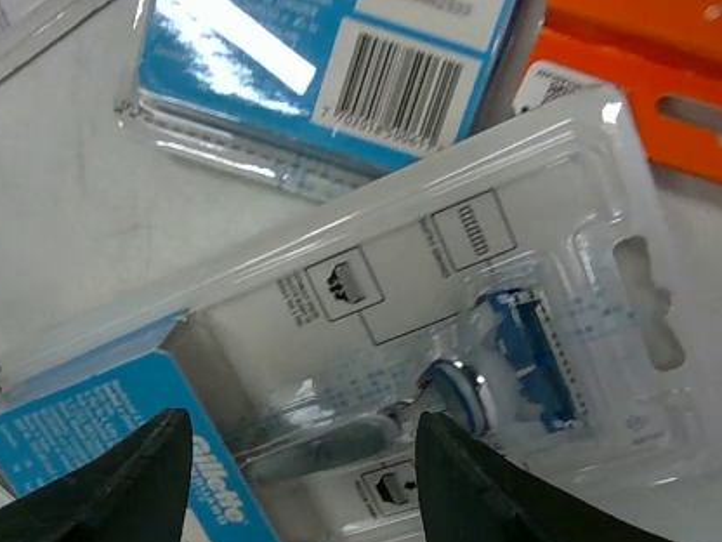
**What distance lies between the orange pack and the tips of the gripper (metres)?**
0.123 m

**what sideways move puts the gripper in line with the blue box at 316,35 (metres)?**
0.006 m right

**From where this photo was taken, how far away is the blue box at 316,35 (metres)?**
0.158 m

